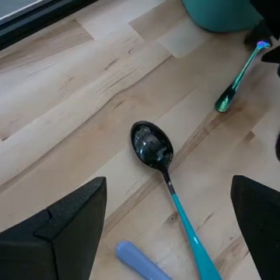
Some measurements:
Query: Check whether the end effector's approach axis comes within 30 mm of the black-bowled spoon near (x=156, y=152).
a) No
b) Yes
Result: a
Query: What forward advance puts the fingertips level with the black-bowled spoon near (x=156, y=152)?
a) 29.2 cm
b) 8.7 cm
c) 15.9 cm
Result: c
